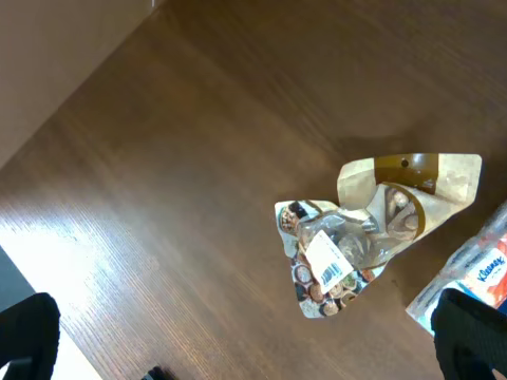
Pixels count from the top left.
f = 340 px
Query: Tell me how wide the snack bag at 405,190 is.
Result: The true width of the snack bag at 405,190 is 10.6cm.
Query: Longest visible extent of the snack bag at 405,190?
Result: The physical length of the snack bag at 405,190 comes to roughly 20.5cm.
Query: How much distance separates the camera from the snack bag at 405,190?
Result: The distance from the camera to the snack bag at 405,190 is 34.9cm.
